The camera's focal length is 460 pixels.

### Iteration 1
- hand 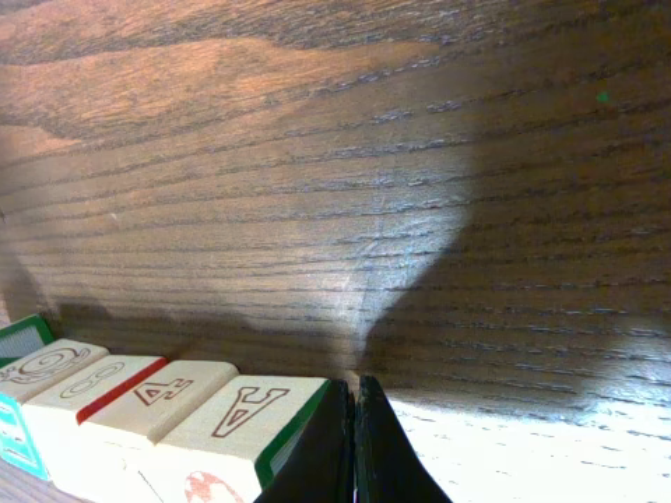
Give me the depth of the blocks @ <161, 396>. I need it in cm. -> 11.5 centimetres.
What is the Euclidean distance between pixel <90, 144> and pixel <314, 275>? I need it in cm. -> 7.5 centimetres.
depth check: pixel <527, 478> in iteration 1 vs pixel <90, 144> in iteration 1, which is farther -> Pixel <90, 144> in iteration 1.

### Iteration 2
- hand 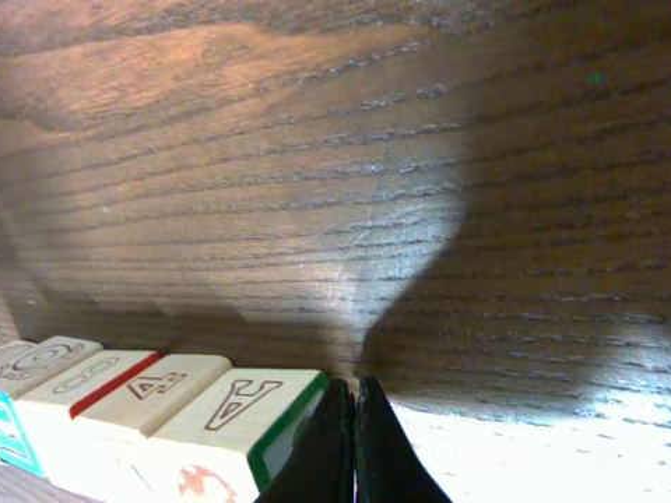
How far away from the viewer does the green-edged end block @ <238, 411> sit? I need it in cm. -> 9.8 centimetres.
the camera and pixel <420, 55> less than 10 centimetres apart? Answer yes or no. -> Yes.

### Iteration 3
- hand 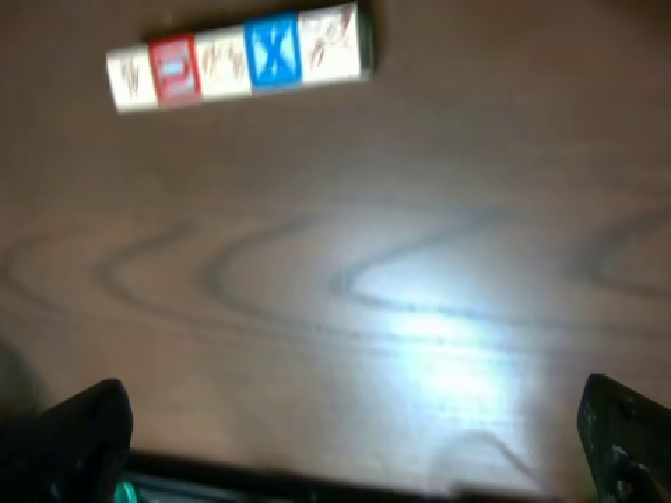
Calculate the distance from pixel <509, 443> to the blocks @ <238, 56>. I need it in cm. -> 27.4 centimetres.
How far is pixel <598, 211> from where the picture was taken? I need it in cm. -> 22.5 centimetres.
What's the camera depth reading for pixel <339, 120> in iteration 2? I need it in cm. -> 8.4 centimetres.
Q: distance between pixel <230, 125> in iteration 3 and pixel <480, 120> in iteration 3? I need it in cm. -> 14.7 centimetres.
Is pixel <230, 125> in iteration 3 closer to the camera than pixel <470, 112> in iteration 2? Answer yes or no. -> No.
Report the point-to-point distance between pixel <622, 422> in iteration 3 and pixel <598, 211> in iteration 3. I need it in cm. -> 17.8 centimetres.
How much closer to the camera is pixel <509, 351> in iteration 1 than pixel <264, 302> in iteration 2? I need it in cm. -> 2.6 centimetres.
